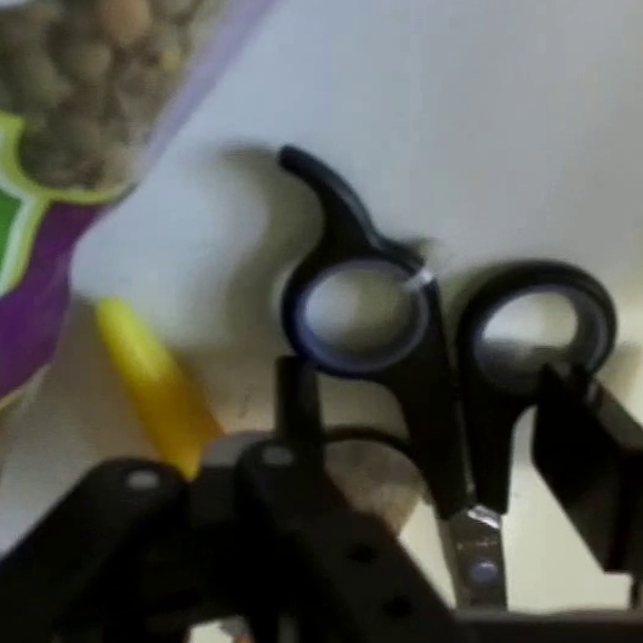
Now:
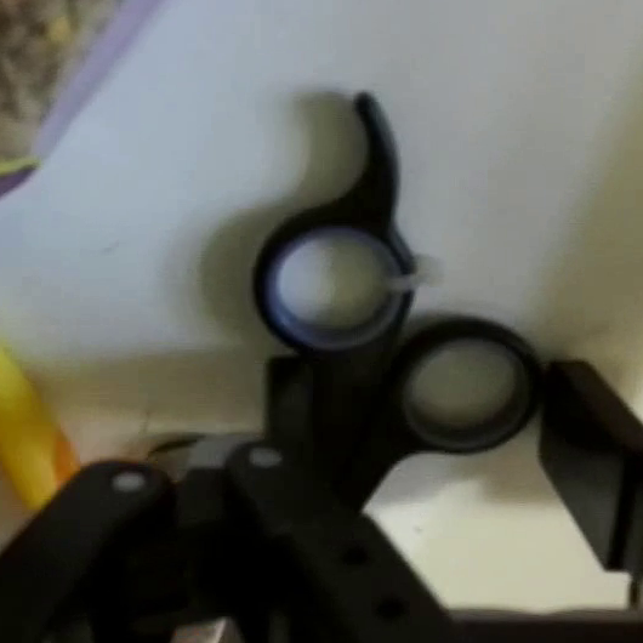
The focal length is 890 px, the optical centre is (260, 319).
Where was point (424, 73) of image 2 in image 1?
[521, 55]
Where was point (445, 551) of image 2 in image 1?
[541, 516]
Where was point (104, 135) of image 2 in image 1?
[194, 136]
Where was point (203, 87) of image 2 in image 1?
[293, 83]
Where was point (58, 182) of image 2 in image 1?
[149, 185]
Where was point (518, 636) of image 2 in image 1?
on the gripper
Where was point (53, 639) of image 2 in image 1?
on the gripper
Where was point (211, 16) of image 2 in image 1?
[301, 11]
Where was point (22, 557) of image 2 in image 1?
on the gripper
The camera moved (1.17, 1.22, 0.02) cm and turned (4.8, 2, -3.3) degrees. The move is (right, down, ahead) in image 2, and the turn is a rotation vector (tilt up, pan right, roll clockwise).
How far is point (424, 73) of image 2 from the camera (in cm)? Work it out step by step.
Same point in image 1: (521, 55)
Lens distortion: small
With the camera's turn undone = (521, 55) rotated by (-4.8, -2, 3.3) degrees = (495, 150)
Parallax in y = 150 − 73 = 77 px
Pixels from centre = 150 − 319 = -169 px
Depth = (focal length × move down − pixels from centre × move ahead) ÷ parallax = (890 × 1.22 − (-169) × 0.02) ÷ 77 = (1085.8 − (-3.38)) ÷ 77 = 1089.18 ÷ 77 = 14.1 cm
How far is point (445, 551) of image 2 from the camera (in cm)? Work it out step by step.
Same point in image 1: (541, 516)
Lens distortion: small
With the camera's turn undone = (541, 516) rotated by (-4.8, -2, 3.3) degrees = (499, 609)
Parallax in y = 609 − 551 = 58 px
Pixels from centre = 609 − 319 = 290 px
Depth = (focal length × move down − pixels from centre × move ahead) ÷ parallax = (890 × 1.22 − 290 × 0.02) ÷ 58 = (1085.8 − 5.8) ÷ 58 = 1080 ÷ 58 = 18.6 cm
